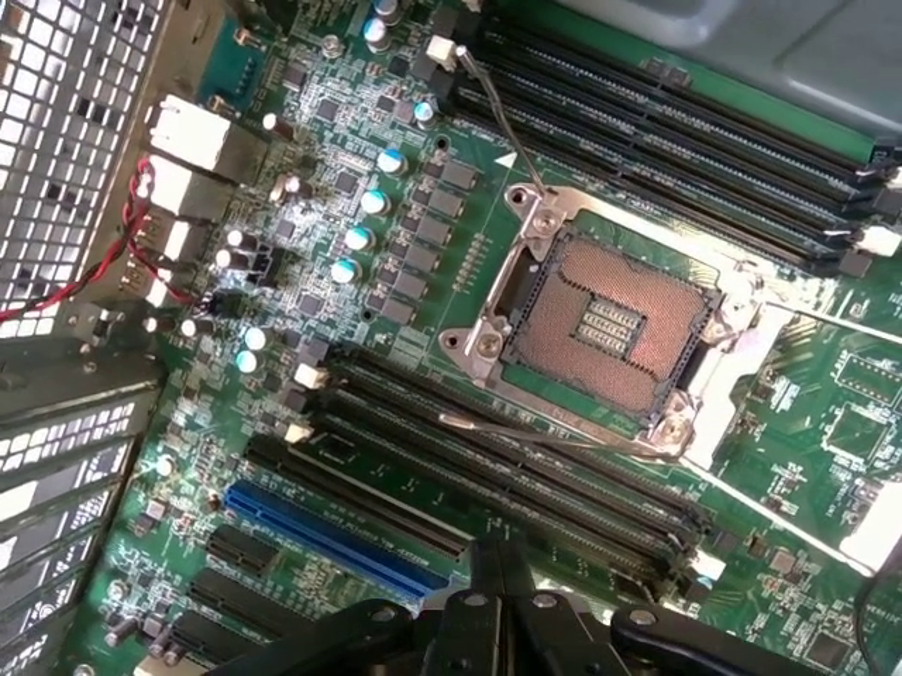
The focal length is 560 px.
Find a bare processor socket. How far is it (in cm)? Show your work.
Location: (606, 331)
Edge pixels: (499, 274), (736, 382)
Size in pixels = sqrt((736 - 499)^2 + (382 - 274)^2) = 260 px
Physical size: about 8.7 cm
Depth = focal length * physical size / size in pixels = 560 * 8.7 / 260 = 18.7 cm
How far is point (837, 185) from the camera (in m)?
0.180
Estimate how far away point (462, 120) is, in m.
0.193
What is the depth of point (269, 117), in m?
0.190
